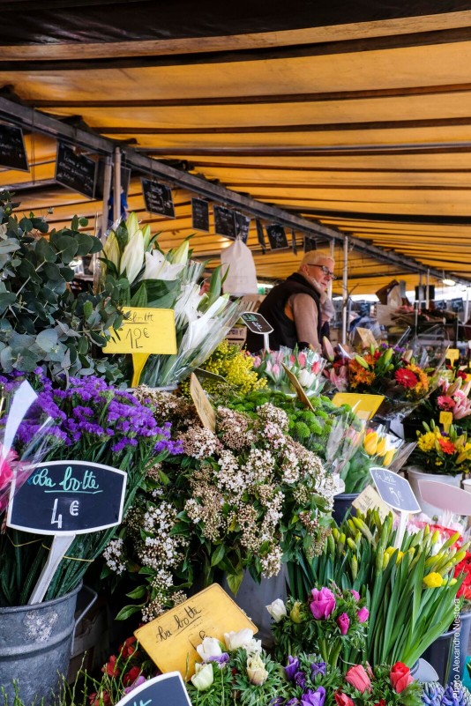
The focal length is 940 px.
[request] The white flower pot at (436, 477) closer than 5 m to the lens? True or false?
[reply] true
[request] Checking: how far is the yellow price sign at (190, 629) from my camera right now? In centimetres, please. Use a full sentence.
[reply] From where the picture was taken, the yellow price sign at (190, 629) is about 163.2 cm away.
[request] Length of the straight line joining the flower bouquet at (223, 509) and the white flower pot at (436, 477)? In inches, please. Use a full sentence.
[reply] The 3D distance between the flower bouquet at (223, 509) and the white flower pot at (436, 477) comes to 62.0 in.
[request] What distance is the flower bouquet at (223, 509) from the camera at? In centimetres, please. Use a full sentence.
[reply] The flower bouquet at (223, 509) appears at a camera distance of 173.0 cm.
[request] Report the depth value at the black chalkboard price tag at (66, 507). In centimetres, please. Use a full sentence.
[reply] The range from the camera to the black chalkboard price tag at (66, 507) is 151.5 cm.
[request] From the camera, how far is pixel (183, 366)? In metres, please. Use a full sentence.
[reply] The z-distance from the camera to pixel (183, 366) is 2.194 m.
